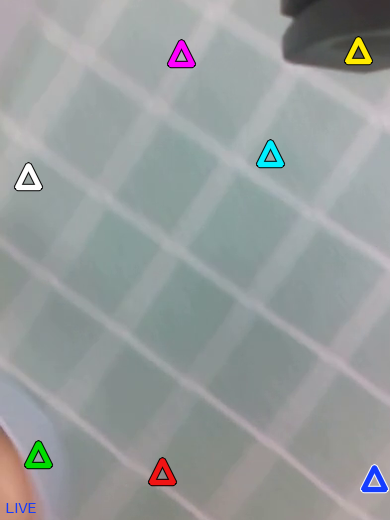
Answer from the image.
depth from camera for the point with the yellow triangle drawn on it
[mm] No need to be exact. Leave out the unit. 103
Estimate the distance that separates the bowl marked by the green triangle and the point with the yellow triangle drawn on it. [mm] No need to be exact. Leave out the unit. 217
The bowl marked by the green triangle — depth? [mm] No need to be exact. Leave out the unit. 258
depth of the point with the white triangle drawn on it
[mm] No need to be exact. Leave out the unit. 284
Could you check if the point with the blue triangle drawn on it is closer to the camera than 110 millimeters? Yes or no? No.
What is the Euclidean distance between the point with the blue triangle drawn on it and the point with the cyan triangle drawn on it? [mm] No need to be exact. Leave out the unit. 148
